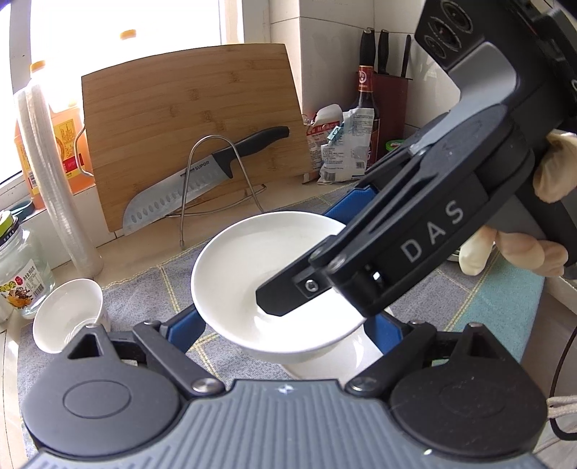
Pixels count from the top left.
| camera range to the spot at <207, 127> | 36.9 centimeters |
| viewer distance to the spot at <113, 354> | 6.7 centimeters |
| camera-to-spot at <248, 23> distance | 43.7 centimeters |
| depth order the spot at <269, 71> vs the spot at <344, 350> - farther | the spot at <269, 71> |
